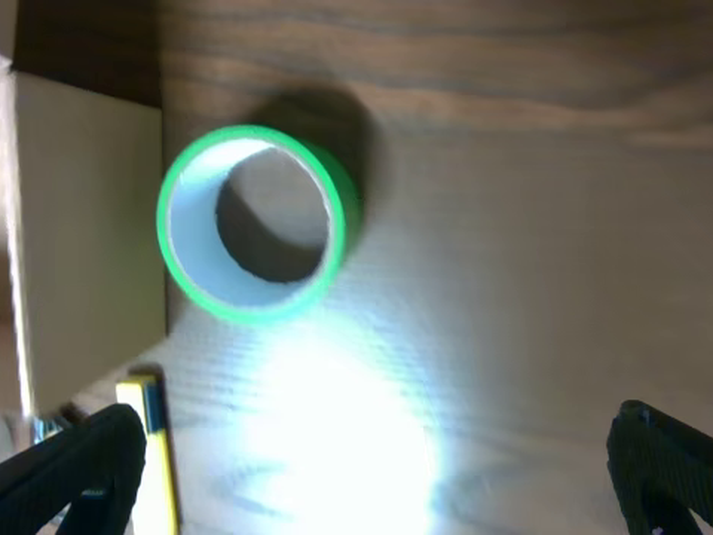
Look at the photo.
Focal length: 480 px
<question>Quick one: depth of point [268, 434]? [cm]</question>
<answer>Looks like 29.7 cm.</answer>
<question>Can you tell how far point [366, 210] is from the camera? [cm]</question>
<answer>Point [366, 210] sits about 26.1 cm away.</answer>
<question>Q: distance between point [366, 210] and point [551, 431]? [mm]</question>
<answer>The distance is about 161 mm.</answer>
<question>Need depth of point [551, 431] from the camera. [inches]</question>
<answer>Close to 10.5 in.</answer>
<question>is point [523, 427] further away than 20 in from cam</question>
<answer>No</answer>
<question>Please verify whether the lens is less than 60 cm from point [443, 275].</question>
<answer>Yes</answer>
